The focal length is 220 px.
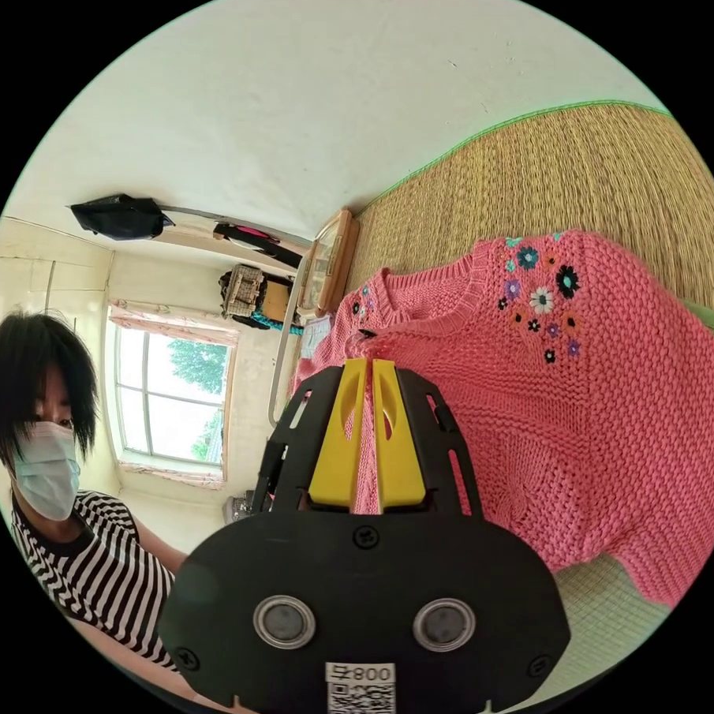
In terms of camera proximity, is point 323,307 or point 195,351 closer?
point 323,307

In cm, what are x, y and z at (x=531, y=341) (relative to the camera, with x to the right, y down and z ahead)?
(13.5, -1.4, 14.0)

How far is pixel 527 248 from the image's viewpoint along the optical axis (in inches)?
5.78

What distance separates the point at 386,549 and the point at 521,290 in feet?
0.664

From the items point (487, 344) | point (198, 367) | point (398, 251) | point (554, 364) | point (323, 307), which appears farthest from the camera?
point (198, 367)

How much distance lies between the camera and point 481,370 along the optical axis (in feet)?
0.579

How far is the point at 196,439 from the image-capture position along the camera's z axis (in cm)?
273.6

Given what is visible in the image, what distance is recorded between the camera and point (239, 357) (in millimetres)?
2526

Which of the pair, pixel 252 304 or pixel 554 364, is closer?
pixel 554 364

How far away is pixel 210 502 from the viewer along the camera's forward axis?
272.7 cm

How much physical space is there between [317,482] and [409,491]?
29 millimetres

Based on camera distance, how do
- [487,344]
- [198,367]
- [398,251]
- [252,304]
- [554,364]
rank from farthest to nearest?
[198,367] > [252,304] > [398,251] > [487,344] > [554,364]

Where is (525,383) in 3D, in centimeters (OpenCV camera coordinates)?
(13.1, 2.0, 14.1)

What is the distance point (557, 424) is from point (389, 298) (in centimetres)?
30.0

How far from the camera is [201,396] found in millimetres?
2596

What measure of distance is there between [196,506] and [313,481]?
436.1 cm

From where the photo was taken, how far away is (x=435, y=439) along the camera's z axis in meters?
0.073

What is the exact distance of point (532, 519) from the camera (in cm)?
9.8

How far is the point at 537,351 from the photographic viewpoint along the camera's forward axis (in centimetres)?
13.4

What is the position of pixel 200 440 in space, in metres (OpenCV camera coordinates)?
(-2.412, 1.244, 2.758)

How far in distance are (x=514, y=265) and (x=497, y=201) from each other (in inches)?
4.30

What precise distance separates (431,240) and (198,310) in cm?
283.8
